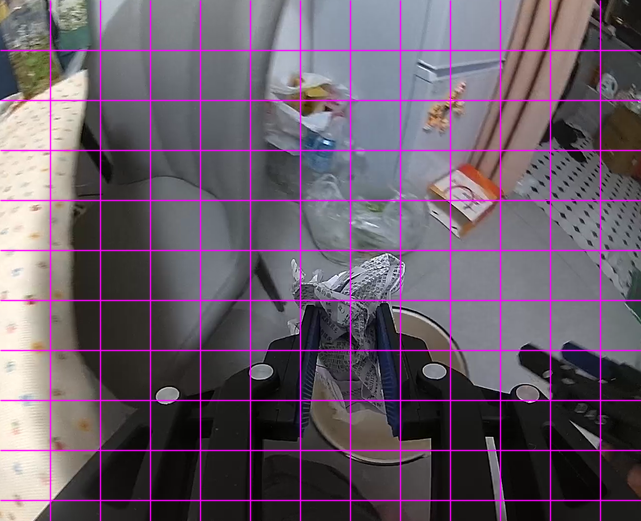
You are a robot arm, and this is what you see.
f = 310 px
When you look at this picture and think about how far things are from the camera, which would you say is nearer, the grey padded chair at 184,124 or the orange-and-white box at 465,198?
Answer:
The grey padded chair.
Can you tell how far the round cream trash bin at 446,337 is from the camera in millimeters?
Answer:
444 mm.
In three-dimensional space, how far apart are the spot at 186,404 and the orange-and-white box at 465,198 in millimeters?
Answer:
1156 mm.
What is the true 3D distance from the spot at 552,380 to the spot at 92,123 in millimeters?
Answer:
1051 mm.
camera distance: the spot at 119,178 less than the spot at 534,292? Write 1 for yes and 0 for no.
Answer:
1
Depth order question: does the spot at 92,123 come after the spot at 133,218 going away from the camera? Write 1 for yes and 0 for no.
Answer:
1
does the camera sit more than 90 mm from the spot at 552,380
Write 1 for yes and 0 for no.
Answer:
1
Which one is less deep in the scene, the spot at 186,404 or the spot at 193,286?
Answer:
The spot at 186,404.
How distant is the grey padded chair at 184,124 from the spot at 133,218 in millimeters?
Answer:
212 mm.
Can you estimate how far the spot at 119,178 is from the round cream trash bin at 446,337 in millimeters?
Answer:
757 mm.
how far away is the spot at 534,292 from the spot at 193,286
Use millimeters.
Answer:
1100 mm.
